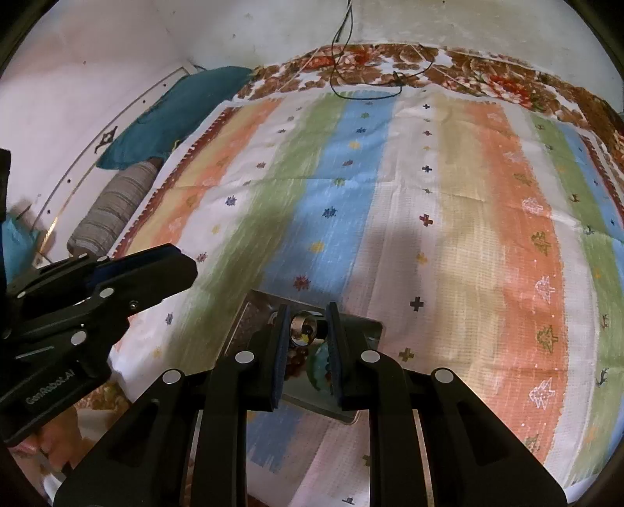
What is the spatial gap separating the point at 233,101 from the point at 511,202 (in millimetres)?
922

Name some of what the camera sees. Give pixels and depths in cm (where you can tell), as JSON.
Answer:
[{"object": "silver ring", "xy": [302, 328]}, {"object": "striped bolster", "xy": [113, 207], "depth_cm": 51.7}, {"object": "teal pillow", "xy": [164, 121], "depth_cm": 62.2}, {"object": "shiny metal tray", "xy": [259, 308], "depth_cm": 24.8}]

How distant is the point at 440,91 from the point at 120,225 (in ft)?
3.12

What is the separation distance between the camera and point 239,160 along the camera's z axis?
19.66 inches

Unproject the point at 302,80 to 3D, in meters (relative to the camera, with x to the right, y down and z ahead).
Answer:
(-0.030, -0.596, 0.663)

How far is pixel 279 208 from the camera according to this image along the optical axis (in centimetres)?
38.0

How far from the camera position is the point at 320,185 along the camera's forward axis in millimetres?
382

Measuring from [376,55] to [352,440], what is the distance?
1006 mm

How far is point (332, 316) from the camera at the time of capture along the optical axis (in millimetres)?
111

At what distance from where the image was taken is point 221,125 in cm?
66.6

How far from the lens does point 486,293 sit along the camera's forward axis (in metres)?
0.22

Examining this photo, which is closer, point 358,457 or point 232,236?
point 358,457

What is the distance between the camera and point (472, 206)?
0.28 meters

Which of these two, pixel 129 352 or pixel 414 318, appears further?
pixel 129 352

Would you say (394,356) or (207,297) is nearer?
(394,356)

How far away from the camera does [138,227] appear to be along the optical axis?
0.49 metres

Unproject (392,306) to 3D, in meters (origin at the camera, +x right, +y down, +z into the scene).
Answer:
(0.090, 0.057, 0.251)

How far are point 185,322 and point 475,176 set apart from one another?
50.1 centimetres
